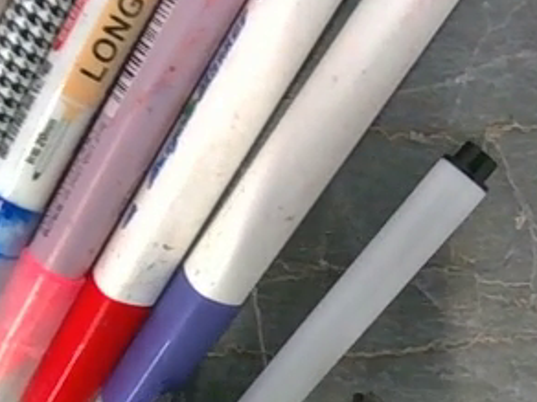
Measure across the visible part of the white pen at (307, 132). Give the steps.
True size ≈ 1.3 cm
Endpoints: (282, 115), (344, 158)
Size in the image = √((344 − 282)² + (158 − 115)²) = 75 px
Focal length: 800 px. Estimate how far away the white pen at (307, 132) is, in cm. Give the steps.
Distance = focal length × true size / size in the image = 800 × 1.3 / 75 = 13.9 cm
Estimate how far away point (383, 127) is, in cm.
14.0
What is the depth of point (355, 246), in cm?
14.6
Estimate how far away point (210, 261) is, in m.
0.140
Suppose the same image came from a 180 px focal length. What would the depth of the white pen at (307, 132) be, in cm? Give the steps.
Distance = focal length × true size / size in the image = 180 × 1.3 / 75 = 3.1 cm
